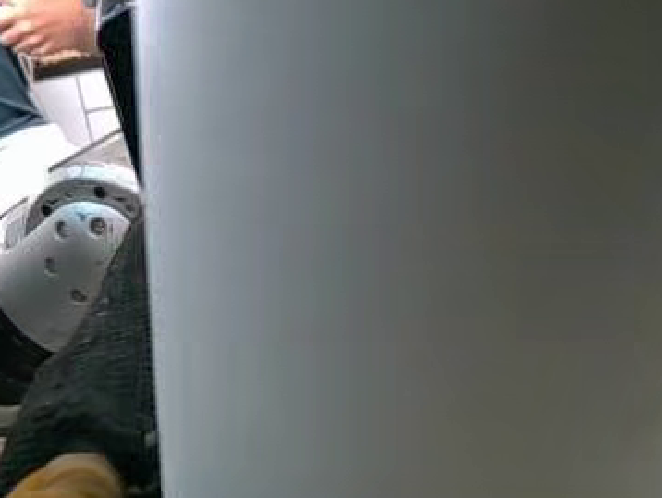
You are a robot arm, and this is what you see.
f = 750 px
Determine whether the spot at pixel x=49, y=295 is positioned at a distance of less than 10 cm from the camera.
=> no
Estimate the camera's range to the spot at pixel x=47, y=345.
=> roughly 25.0 cm
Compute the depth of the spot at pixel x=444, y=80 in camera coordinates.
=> roughly 4.6 cm
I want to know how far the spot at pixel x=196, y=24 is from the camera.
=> roughly 4.9 cm
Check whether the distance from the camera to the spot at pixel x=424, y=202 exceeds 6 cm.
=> no
